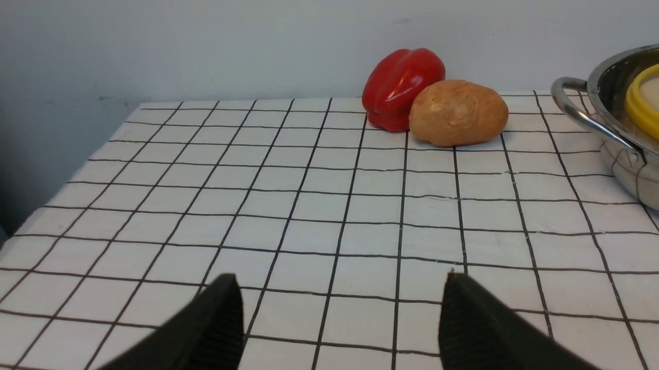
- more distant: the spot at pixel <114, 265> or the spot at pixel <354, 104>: The spot at pixel <354, 104>
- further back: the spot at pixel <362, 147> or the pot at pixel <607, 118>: The spot at pixel <362, 147>
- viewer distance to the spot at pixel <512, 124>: 485mm
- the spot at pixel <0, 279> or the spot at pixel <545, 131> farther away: The spot at pixel <545, 131>
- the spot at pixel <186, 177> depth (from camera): 450mm
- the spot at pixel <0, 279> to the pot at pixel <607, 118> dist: 469mm
